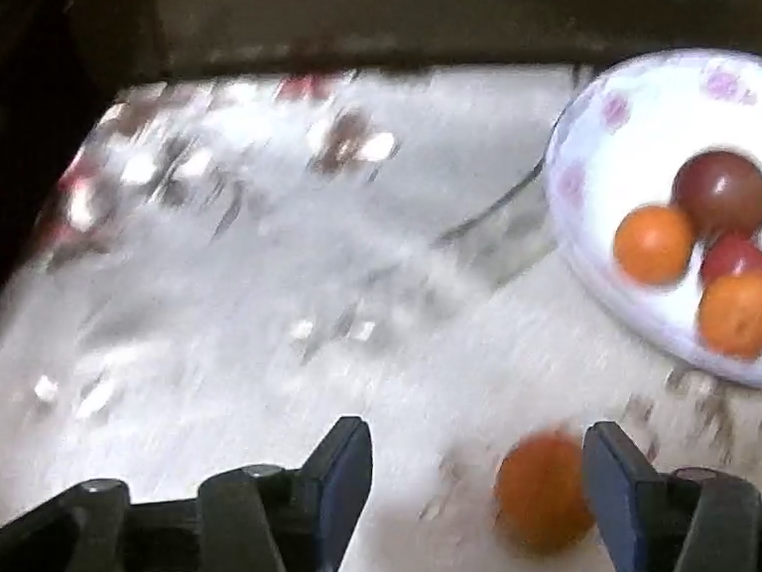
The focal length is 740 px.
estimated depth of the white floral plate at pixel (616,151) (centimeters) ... 32.0
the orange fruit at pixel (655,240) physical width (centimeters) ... 3.0
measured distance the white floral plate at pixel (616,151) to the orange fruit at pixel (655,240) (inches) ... 2.7
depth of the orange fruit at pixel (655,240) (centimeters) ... 26.6
